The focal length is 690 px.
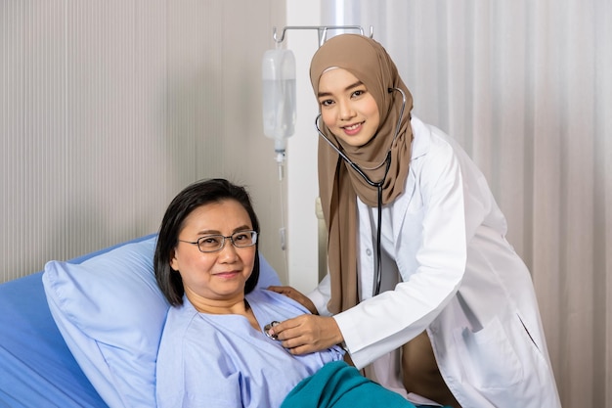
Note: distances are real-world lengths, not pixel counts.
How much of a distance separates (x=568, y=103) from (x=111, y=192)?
184cm

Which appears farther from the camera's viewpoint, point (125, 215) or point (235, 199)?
point (125, 215)

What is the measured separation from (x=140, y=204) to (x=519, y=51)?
1.66 meters

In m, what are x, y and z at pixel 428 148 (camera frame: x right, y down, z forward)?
(0.30, -0.14, 1.70)

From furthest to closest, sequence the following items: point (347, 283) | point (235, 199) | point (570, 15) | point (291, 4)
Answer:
1. point (291, 4)
2. point (570, 15)
3. point (347, 283)
4. point (235, 199)

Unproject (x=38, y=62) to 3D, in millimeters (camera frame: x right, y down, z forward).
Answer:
(-601, -318, 1547)

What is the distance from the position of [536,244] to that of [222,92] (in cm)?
141

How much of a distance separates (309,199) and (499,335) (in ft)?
5.41

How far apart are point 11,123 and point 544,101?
6.75ft

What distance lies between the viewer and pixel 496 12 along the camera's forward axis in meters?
2.79

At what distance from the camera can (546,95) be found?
2.76 metres

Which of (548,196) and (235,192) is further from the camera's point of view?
(548,196)

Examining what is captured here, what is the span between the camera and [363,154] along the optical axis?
1.78 metres

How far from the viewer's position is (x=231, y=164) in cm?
259

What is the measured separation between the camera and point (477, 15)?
2.79 metres

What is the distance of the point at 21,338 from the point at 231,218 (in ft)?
1.56

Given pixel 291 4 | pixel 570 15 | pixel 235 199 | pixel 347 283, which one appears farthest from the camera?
pixel 291 4

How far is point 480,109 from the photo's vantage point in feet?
9.24

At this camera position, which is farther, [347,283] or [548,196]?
[548,196]

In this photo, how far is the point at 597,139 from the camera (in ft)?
8.98

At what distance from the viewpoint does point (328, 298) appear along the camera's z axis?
1964 millimetres

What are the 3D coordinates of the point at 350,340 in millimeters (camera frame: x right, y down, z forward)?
(101, 310, 1560)

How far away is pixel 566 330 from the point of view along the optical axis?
283cm
